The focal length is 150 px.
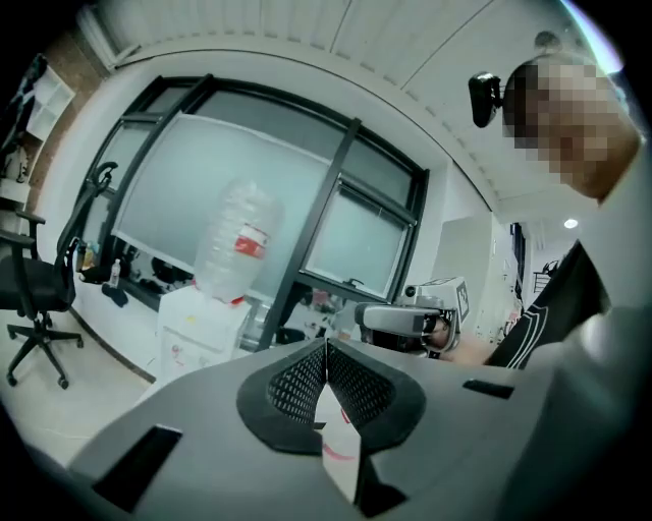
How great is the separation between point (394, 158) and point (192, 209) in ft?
6.373

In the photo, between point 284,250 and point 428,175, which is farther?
point 428,175

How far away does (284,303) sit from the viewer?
3.324 feet

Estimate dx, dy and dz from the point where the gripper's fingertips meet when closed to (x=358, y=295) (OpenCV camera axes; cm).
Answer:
(24.8, 22.4, 107.7)

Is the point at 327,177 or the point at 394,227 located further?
the point at 394,227

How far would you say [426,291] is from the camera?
20.0cm

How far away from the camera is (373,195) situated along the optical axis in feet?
3.907

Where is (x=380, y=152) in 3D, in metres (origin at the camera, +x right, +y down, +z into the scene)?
(0.569, -1.133, 1.354)

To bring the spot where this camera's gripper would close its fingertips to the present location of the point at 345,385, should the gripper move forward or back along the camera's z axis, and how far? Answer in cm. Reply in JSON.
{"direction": "back", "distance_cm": 3.2}

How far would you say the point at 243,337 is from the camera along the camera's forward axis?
103.6 cm

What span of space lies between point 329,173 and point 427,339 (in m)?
1.233

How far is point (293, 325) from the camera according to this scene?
47.64 inches

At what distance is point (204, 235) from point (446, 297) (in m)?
0.681

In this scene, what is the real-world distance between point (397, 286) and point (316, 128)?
161.8 cm

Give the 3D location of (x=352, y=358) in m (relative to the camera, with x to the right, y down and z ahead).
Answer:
(0.015, 0.053, 0.074)

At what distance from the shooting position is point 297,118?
1112 mm

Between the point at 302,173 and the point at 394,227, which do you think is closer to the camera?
the point at 302,173

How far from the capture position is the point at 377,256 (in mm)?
1300

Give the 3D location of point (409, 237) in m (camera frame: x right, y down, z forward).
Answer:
(0.770, -0.215, 1.314)

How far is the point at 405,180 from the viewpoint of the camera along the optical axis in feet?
4.756

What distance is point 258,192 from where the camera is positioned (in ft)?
1.591

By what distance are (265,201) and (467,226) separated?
49.35 inches

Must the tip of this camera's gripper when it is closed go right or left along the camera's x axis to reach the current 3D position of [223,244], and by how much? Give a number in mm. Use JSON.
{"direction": "left", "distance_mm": 351}

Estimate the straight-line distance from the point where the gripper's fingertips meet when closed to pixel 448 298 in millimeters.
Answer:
162

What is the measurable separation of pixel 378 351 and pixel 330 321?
131.6cm
